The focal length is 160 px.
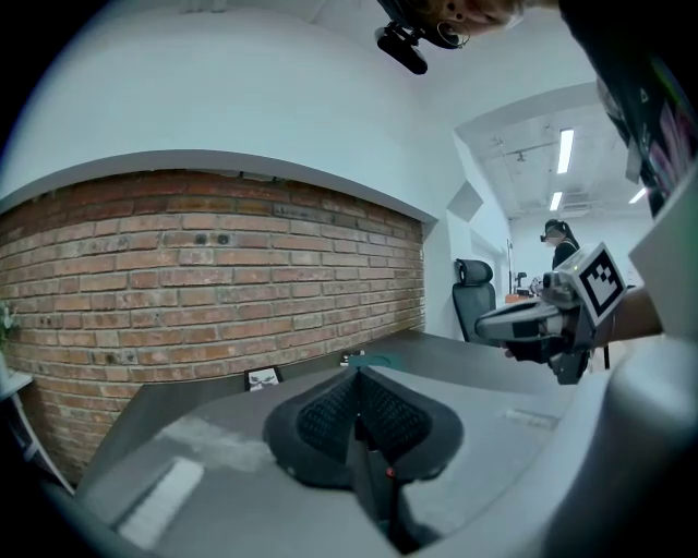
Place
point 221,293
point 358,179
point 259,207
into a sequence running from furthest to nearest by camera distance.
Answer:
1. point 358,179
2. point 259,207
3. point 221,293

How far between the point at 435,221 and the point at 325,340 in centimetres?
91.4

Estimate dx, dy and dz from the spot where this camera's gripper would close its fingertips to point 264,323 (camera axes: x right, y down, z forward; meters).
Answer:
(-0.303, 0.081, 0.385)

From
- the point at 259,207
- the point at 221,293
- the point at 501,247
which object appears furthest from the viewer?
the point at 501,247

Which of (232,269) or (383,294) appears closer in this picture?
(232,269)

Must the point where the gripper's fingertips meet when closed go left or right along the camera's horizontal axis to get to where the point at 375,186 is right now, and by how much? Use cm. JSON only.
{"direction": "right", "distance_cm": 8.0}

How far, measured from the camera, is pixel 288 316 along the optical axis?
1.777 feet

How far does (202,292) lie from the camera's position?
38.7 centimetres

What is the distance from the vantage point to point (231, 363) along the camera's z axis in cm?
42.4

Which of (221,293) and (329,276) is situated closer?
(221,293)

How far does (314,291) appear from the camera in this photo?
60.0 centimetres

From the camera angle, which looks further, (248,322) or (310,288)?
(310,288)

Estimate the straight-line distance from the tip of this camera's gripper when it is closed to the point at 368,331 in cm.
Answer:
66.0

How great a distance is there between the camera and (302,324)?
57.0 cm

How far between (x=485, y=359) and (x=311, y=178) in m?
0.92

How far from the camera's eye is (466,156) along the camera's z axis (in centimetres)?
79.0

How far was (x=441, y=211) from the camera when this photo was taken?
0.88 meters

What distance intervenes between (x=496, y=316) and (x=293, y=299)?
0.55m

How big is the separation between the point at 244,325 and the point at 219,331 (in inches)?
3.22

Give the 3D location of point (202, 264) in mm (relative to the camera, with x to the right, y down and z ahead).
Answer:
(-454, -55, 388)

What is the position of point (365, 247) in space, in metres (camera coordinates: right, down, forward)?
(0.055, -0.159, 0.743)

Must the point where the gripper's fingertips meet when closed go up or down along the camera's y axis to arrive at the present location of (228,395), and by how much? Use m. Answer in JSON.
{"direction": "down", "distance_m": 0.250}

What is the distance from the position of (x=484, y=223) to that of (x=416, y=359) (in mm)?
1843

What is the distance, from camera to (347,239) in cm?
68.6

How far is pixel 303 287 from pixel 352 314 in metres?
0.24

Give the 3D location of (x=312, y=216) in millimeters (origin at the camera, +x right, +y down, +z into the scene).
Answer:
(-159, -255, 596)

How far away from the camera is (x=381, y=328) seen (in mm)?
793
